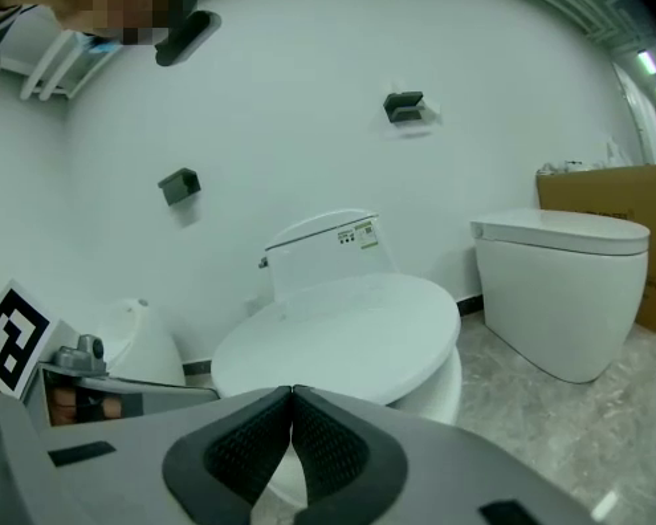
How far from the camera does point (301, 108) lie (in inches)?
32.89

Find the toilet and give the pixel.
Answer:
(558, 288)

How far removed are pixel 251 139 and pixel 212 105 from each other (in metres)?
0.330

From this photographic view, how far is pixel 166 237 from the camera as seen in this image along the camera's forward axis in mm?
891

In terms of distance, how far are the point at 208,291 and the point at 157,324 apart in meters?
0.317

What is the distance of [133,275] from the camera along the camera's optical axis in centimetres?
90.6

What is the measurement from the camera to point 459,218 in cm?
93.1

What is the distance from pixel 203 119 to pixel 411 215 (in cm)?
115.3

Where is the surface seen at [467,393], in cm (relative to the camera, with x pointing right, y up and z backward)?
(48.6, -41.8, -53.9)

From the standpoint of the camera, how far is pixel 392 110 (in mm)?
832

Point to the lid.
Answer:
(341,328)

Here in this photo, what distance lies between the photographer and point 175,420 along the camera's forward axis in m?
0.050

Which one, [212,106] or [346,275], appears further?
[212,106]

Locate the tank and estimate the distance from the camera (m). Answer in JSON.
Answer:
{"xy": [326, 253], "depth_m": 0.606}

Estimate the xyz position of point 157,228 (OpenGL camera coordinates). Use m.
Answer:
(-0.949, 0.216, -0.880)

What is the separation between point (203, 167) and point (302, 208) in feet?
1.842

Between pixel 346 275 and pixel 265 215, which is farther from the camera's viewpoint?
pixel 265 215

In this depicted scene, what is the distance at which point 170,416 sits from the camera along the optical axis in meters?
0.051

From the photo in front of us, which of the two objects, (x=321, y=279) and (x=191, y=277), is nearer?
(x=321, y=279)

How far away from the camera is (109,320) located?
607mm
